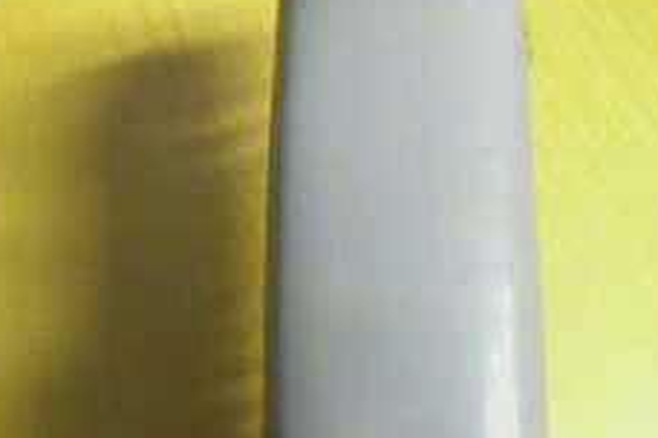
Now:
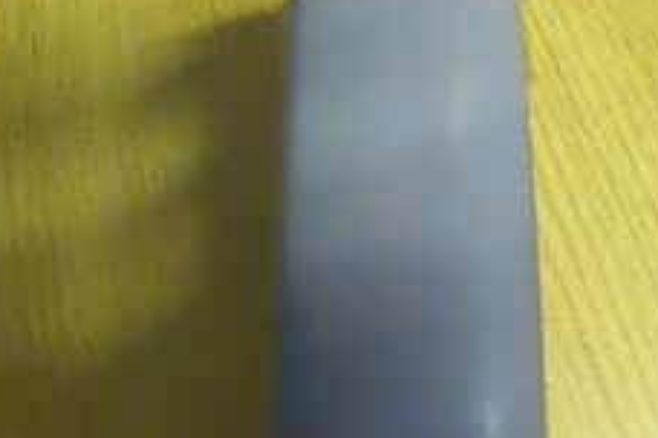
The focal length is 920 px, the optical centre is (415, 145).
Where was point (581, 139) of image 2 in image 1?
hidden
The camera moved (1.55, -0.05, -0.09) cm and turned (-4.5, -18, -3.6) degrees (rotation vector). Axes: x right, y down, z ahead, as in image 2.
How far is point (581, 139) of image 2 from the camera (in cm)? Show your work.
Same point in image 1: hidden, so can't triangulate
Depth ≈ 22.2 cm
